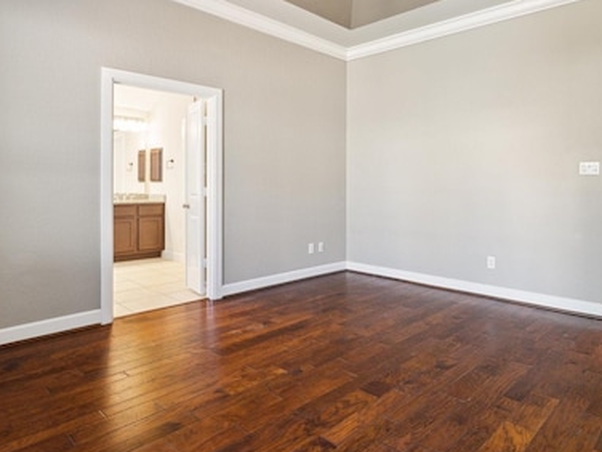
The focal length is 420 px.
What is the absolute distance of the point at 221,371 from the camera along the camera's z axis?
294cm

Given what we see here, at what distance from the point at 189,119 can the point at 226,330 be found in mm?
2536

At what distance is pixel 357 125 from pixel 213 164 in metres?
2.18

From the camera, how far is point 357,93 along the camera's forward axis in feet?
18.4

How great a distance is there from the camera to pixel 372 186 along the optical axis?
18.1 ft

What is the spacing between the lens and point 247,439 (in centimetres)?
217

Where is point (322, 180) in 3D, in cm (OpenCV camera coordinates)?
(31, -63, 554)

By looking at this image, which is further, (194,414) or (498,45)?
(498,45)

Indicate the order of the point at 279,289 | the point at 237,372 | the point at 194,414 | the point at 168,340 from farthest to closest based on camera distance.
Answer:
the point at 279,289 → the point at 168,340 → the point at 237,372 → the point at 194,414

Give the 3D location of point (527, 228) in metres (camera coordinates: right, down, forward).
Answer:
(2.32, 0.02, 4.04)

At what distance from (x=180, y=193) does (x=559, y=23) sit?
5836 mm

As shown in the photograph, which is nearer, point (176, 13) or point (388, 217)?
point (176, 13)

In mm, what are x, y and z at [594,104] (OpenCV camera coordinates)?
(2706, -1113, 3484)

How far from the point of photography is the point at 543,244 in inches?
155

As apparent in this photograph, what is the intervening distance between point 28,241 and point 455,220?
13.2 ft

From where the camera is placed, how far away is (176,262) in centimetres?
710

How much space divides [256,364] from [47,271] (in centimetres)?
189

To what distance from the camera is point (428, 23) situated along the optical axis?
448 centimetres

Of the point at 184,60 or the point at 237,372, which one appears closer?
the point at 237,372

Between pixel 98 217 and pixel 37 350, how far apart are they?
1.07m

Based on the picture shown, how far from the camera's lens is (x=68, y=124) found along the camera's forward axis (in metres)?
3.53

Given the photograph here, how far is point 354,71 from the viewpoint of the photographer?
5.62 m

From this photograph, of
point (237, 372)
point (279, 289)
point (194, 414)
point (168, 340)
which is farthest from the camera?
point (279, 289)
